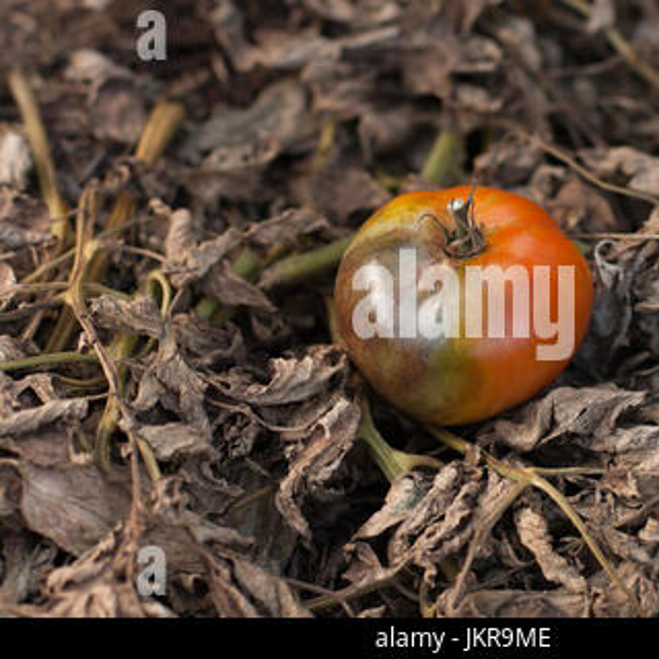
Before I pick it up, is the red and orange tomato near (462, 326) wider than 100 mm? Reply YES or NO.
NO.

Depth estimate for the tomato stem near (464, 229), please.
363 mm.

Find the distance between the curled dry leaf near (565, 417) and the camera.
367 mm.

